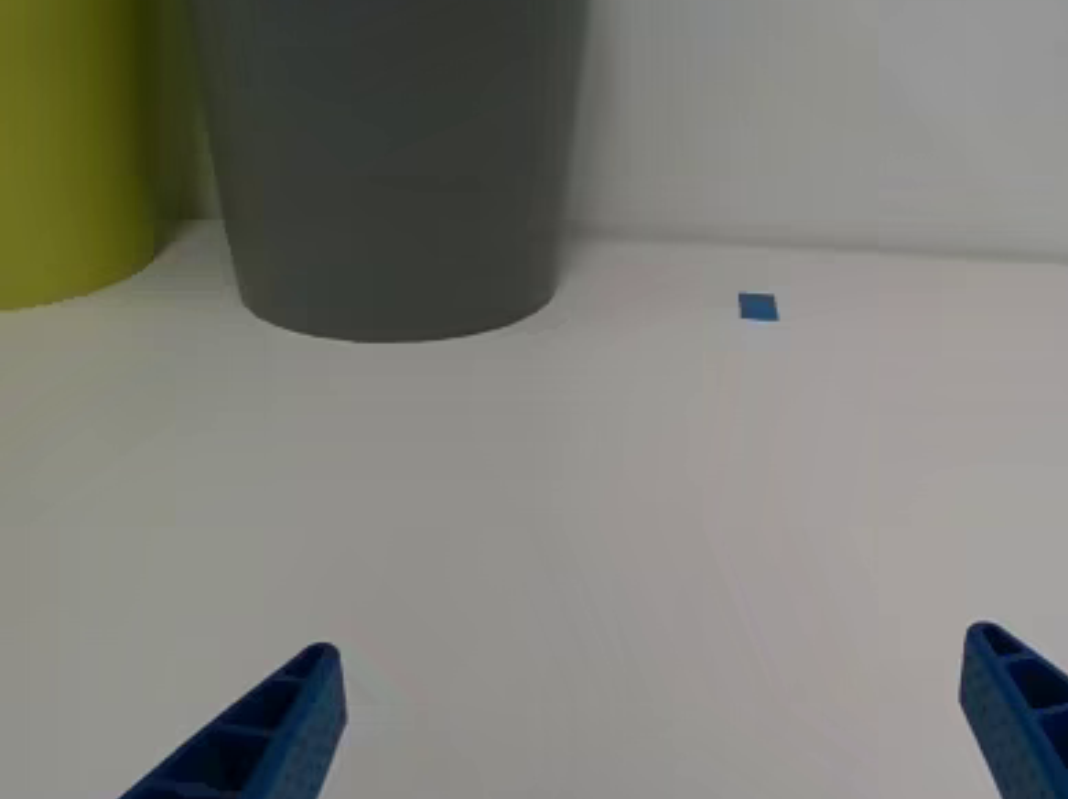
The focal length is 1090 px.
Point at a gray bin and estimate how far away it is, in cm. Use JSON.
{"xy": [391, 26], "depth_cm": 42.0}
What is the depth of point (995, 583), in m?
0.337
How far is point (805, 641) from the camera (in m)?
0.304
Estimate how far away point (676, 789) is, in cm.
24.9
